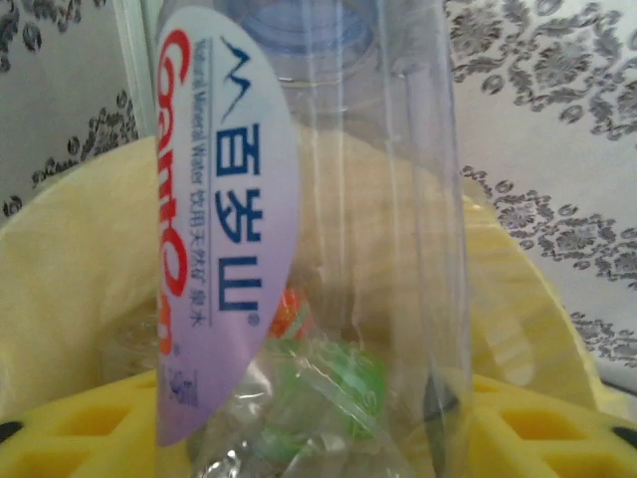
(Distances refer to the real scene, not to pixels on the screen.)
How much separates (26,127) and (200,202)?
234 mm

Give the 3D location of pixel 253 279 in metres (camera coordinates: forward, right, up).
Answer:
(0.059, -0.009, -0.006)

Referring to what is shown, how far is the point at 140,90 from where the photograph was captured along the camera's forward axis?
318 millimetres

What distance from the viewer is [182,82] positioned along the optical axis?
0.202 feet

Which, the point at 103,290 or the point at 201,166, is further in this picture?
the point at 103,290

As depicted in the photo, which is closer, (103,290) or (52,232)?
(52,232)

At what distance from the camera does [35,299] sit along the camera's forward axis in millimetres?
173

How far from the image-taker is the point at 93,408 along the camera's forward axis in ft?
0.232

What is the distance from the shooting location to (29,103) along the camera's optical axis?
224 millimetres

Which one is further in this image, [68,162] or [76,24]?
[68,162]

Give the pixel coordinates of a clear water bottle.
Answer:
[328,199]

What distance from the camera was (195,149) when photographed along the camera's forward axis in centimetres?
6.1

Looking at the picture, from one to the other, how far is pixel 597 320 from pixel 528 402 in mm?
475

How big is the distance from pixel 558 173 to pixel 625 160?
0.043m

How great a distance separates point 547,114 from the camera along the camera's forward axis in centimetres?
27.7

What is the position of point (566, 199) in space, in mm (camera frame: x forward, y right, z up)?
(330, 217, 36)

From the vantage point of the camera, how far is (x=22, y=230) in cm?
16.0

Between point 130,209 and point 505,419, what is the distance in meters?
0.198
